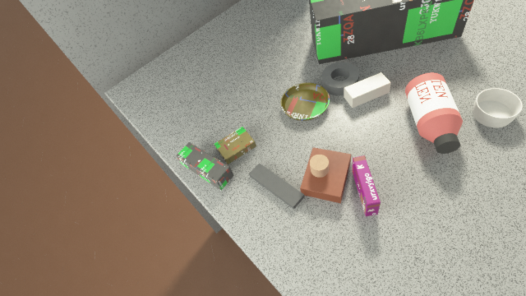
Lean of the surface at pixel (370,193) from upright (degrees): 89°
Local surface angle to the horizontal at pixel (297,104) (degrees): 0°
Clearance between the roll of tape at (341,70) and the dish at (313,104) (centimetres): 0.5 centimetres
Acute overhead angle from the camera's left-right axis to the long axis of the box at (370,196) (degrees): 84°
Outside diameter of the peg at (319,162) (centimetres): 2.6 centimetres
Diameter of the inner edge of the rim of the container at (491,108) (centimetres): 5.5 centimetres
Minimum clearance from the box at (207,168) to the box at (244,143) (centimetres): 0.9 centimetres
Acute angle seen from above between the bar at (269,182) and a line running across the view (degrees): 43°
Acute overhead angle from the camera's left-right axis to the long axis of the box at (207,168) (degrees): 38°
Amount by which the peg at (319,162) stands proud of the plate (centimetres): 1.9 centimetres
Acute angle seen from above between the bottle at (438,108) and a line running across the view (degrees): 90°
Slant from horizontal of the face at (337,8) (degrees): 0°
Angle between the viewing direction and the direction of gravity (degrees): 36°
